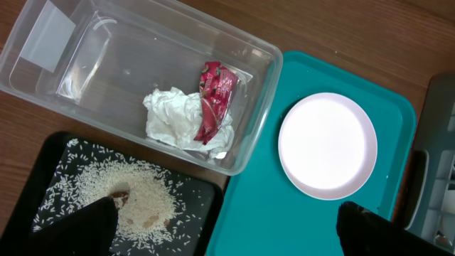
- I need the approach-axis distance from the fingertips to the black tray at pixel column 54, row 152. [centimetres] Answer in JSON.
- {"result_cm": 22.9}
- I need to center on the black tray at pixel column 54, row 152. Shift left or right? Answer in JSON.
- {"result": "left"}
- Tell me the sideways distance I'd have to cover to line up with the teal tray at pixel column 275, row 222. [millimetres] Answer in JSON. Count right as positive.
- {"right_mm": 82}
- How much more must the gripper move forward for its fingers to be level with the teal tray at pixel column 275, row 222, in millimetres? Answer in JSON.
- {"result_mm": 215}
